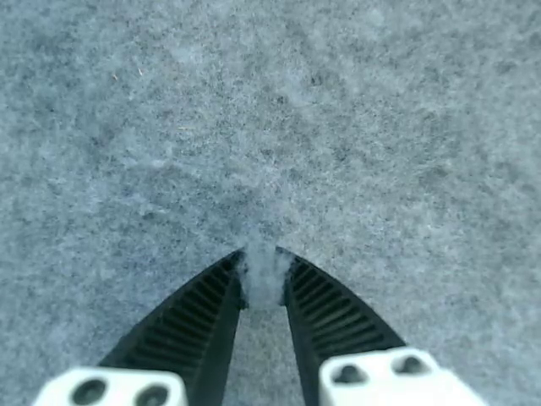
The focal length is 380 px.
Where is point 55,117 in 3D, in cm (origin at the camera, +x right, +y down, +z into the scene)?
(-7.7, -3.0, 13.7)

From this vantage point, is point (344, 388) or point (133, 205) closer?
point (344, 388)

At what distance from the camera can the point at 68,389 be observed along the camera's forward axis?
68mm

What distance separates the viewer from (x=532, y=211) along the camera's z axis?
0.127 meters

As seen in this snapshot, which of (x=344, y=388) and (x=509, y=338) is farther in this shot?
(x=509, y=338)

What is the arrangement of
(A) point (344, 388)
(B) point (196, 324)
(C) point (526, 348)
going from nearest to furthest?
(A) point (344, 388) < (B) point (196, 324) < (C) point (526, 348)

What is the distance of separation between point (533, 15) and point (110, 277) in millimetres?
170

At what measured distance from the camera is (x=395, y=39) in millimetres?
131

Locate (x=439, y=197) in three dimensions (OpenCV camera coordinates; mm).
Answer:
(57, -2, 129)

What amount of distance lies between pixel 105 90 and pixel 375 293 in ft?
0.387

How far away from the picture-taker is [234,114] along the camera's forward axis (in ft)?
0.438

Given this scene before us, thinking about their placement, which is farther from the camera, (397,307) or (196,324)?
(397,307)

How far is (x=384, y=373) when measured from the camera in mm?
71

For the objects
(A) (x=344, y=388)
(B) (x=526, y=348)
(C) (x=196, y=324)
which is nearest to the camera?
(A) (x=344, y=388)

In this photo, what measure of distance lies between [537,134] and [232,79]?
0.104m

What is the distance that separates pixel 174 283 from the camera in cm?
13.3

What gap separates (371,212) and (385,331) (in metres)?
0.051

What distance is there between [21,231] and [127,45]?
76mm

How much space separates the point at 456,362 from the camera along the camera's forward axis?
0.127 meters

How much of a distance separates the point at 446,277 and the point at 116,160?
4.74 inches

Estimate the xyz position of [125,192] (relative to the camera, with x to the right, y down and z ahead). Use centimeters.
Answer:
(-5.1, -0.4, 13.5)

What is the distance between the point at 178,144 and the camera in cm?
13.4

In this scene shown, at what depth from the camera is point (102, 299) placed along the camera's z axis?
135 mm
